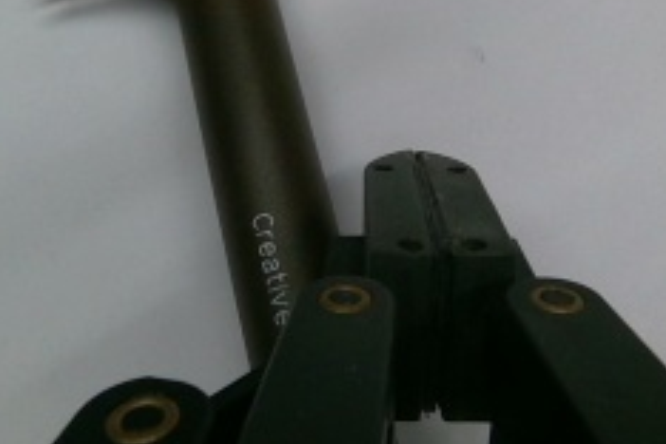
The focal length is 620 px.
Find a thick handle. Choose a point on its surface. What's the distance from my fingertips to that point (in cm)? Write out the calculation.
Where the fingertips would meet: pixel (428, 216), depth ≈ 11.2 cm
Thick handle: pixel (266, 169), depth ≈ 9.3 cm
Ahead = object depth - fingertip depth = 9.3 - 11.2 = -1.9 cm
Right of the fingertips ≈ -2.6 cm
Down from the fingertips ≈ -0.7 cm
Distance = √(ahead² + right² + down²) = √((-1.9)² + (-2.6)² + (-0.7)²) = 3.3 cm
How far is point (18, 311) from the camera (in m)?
0.108
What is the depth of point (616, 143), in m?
0.120
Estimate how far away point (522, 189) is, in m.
0.117
